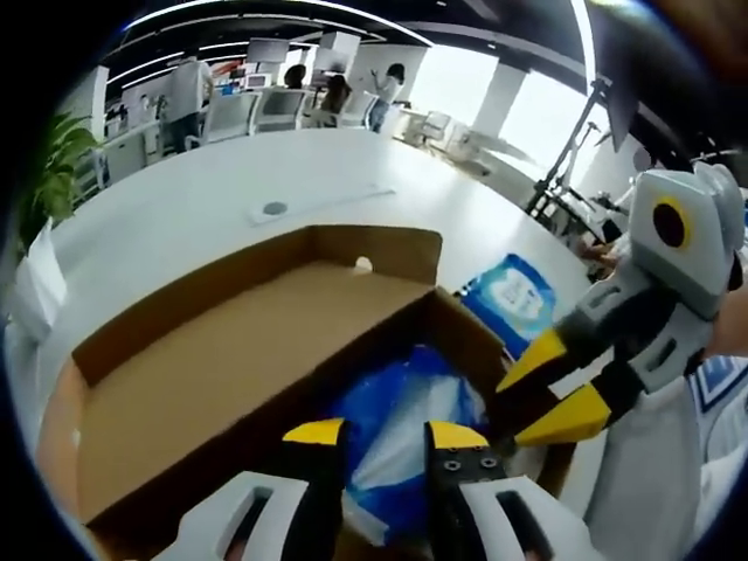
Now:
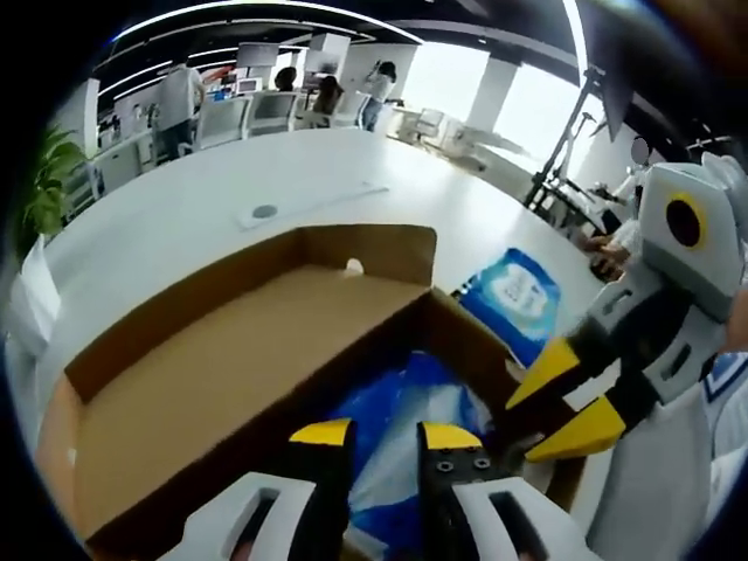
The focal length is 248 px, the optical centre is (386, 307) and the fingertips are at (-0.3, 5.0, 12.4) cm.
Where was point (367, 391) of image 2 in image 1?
[374, 378]
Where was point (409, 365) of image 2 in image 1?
[412, 357]
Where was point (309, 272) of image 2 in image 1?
[318, 268]
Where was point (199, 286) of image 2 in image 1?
[212, 277]
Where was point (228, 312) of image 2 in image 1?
[236, 305]
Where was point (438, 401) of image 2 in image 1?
[440, 390]
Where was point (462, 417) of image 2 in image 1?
[460, 407]
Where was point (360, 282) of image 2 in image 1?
[369, 279]
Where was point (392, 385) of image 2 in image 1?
[396, 373]
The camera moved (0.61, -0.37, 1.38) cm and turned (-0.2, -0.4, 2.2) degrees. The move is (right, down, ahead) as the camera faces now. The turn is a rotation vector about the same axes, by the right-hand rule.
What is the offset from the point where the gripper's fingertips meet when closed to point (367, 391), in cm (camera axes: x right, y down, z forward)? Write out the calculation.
Same point in image 1: (374, 378)
Lens distortion: small
With the camera's turn undone = (374, 378) rotated by (0.2, 0.4, -2.2) degrees = (378, 377)
Disparity in y = 377 − 391 = -14 px
Pixels from centre = 377 − 307 = 70 px
Depth = (focal length × move down − pixels from centre × move ahead) / disparity = (248 × (-0.37) − 70 × 1.38) / (-14) = (-91.76 − 96.6) / (-14) = -188.36 / (-14) = 13.5 cm
Right of the camera ≈ -1.1 cm
Down from the camera ≈ 4.7 cm
From the fingertips = (right, down, depth) − fingertips = (-1.1, 4.7, 13.5) − (-0.3, 5.0, 12.4) = (-0.8, -0.3, 1.1) cm
Between the fingers? maybe
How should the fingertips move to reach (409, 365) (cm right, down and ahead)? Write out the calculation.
Same point in image 1: (412, 357)
Lens distortion: small
With the camera's turn undone = (412, 357) rotated by (0.2, 0.4, -2.2) degrees = (416, 355)
Disparity in y = 355 − 365 = -10 px
Pixels from centre = 355 − 307 = 48 px
Depth = (focal length × move down − pixels from centre × move ahead) / disparity = (248 × (-0.37) − 48 × 1.38) / (-10) = (-91.76 − 66.24) / (-10) = -158 / (-10) = 15.8 cm
Right of the camera = (x − centre x) × depth / focal length = (409 − 386) × 15.8 / 248 = 1.5 cm
Down from the camera = (y − centre y) × depth / focal length = (365 − 307) × 15.8 / 248 = 3.7 cm
From the fingertips = (right, down, depth) − fingertips = (1.5, 3.7, 15.8) − (-0.3, 5.0, 12.4) = (1.8, -1.3, 3.4) cm
Between the fingers? no
